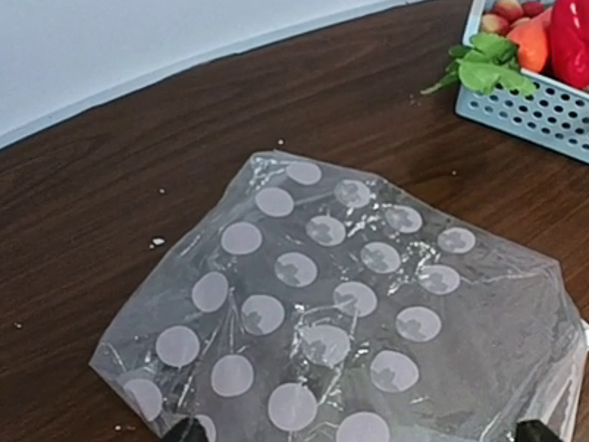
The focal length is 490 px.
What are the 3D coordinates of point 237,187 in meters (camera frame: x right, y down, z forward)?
(-0.041, -0.024, 0.351)

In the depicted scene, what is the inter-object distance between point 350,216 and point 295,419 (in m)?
0.149

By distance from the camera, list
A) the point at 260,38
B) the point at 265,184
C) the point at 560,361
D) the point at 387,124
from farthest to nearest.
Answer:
the point at 260,38, the point at 387,124, the point at 265,184, the point at 560,361

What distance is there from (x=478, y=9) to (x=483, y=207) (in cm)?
19.7

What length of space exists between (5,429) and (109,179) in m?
0.217

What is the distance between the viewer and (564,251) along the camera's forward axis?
1.220 ft

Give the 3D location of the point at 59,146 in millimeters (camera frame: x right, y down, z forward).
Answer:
(-220, -66, 423)

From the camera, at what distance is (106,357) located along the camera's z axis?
0.282 meters

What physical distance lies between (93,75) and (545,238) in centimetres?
45.4

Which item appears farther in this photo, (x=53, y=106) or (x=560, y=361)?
(x=53, y=106)

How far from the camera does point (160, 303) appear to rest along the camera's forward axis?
0.302m

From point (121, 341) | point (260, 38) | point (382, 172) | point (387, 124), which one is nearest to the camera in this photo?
point (121, 341)

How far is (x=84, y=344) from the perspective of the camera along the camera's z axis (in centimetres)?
32.3

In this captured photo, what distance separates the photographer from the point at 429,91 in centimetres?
46.0

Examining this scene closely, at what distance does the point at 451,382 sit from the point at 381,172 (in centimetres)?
21.1

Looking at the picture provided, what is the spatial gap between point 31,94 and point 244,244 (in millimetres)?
294

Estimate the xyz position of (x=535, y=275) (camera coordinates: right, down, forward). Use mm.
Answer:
(155, 37, 293)

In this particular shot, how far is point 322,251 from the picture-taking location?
316mm

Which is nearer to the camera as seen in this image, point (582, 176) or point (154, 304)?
point (154, 304)

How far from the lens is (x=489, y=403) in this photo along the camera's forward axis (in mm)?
237

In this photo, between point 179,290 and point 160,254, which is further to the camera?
point 160,254

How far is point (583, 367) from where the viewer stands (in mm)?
306

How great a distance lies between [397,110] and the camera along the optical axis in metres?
0.457
